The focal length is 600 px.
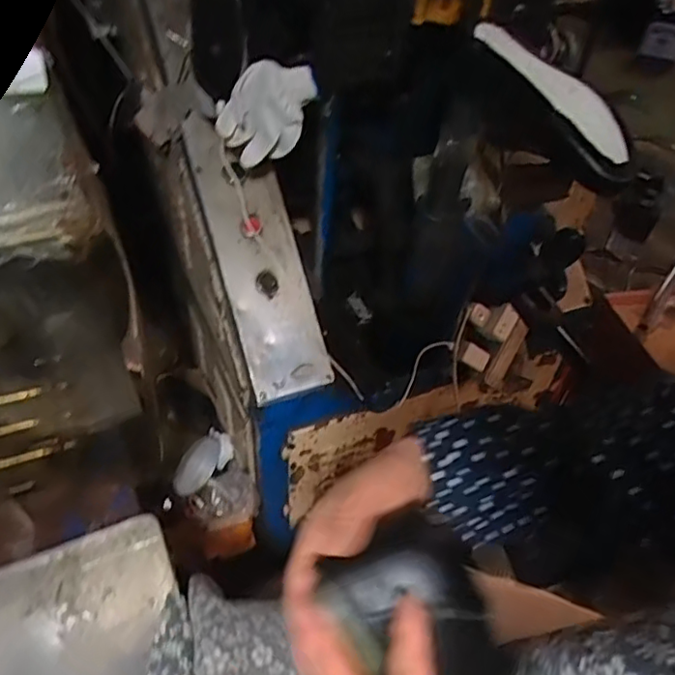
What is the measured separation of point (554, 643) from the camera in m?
0.320

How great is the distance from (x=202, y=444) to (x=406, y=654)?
870 mm

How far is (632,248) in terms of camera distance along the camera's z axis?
221.1 centimetres

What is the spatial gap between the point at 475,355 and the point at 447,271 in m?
0.154

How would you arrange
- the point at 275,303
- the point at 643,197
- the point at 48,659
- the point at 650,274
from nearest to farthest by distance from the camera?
the point at 48,659 → the point at 275,303 → the point at 643,197 → the point at 650,274

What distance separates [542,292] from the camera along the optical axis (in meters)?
0.761

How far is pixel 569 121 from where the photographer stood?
631 mm

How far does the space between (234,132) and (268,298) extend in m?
0.251

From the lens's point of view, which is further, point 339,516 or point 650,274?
point 650,274

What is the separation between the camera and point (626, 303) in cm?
181.5

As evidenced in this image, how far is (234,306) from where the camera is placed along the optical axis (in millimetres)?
928

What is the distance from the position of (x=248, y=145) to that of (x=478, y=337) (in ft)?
1.671

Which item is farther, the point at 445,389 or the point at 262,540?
the point at 262,540

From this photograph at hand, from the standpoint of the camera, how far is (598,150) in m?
0.629

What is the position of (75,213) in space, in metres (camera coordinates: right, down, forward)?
(-0.221, -0.105, 0.510)

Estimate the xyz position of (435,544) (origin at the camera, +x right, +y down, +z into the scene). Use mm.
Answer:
(56, 117, 341)

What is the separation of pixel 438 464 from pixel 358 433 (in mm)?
658

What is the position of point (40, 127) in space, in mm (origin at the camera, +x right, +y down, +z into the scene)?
(-221, -156, 447)

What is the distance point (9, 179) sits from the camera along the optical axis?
1.510 ft

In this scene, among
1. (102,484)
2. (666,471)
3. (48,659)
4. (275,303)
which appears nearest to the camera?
(666,471)

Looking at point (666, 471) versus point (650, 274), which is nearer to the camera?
point (666, 471)

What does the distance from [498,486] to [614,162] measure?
0.423 meters

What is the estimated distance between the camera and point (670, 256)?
7.576 feet
